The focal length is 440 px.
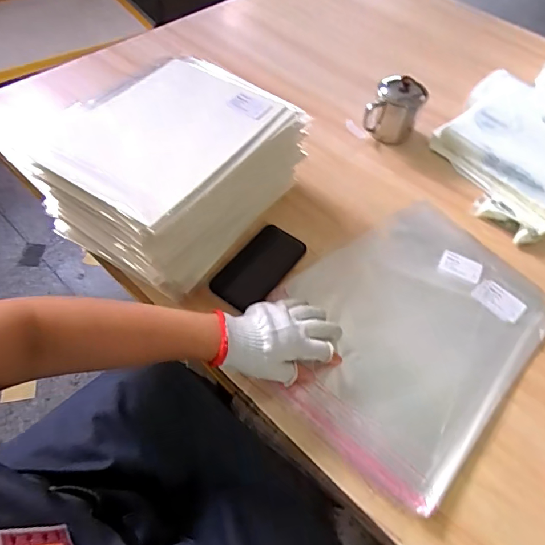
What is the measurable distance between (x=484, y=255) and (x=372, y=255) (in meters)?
0.17

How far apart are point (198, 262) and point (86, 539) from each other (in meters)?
0.33

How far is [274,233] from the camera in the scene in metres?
0.68

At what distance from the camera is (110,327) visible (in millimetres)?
432

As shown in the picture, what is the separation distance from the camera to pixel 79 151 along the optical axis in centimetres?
55.1

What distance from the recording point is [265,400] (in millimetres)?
541

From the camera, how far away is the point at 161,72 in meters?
0.65

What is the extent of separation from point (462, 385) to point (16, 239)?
158.4 cm

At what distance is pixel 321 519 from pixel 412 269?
1.187 feet

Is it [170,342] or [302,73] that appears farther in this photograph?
[302,73]

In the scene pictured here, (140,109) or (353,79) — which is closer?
(140,109)

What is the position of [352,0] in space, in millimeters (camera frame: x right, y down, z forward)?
(211, -715, 1137)

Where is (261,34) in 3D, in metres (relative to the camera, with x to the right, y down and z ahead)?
(-0.030, -0.621, 1.127)

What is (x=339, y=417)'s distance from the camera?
53.2 centimetres

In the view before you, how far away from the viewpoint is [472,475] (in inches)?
19.77

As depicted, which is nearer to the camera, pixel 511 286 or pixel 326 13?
pixel 511 286

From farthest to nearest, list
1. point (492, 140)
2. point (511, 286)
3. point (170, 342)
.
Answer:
point (492, 140)
point (511, 286)
point (170, 342)

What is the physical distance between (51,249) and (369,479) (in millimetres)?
1463

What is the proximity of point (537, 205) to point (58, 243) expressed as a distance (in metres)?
1.50

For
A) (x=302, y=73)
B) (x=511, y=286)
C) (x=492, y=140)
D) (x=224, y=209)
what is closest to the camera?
(x=224, y=209)

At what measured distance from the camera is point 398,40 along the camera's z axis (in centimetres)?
114.2

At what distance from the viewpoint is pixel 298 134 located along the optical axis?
65.1 cm

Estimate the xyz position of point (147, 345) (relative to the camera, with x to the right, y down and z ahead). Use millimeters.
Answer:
(-129, 75, 451)
